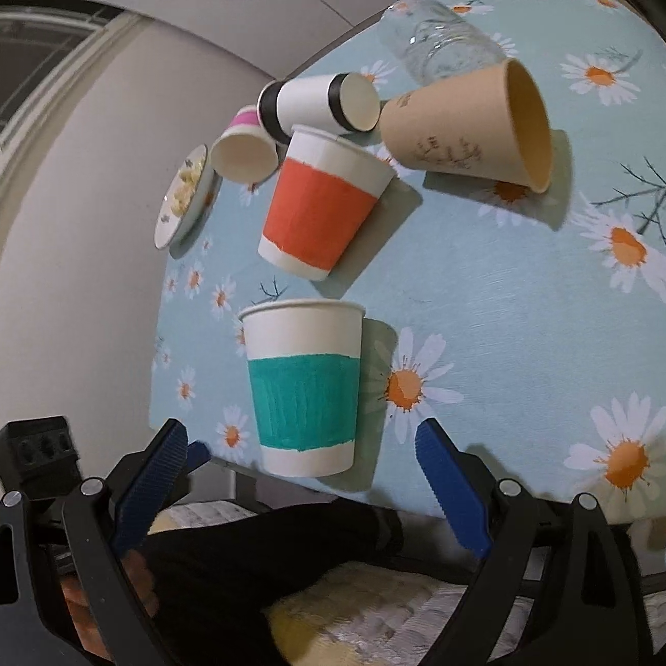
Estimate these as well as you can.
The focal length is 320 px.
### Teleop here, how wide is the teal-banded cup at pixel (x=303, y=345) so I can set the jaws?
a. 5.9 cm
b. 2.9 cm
a. 5.9 cm

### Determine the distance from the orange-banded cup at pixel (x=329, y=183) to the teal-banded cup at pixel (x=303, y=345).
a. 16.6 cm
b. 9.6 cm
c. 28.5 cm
b. 9.6 cm

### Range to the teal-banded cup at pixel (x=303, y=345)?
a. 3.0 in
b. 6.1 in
b. 6.1 in

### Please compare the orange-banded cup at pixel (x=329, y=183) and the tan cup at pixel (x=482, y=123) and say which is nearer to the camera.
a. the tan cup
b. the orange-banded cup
a. the tan cup

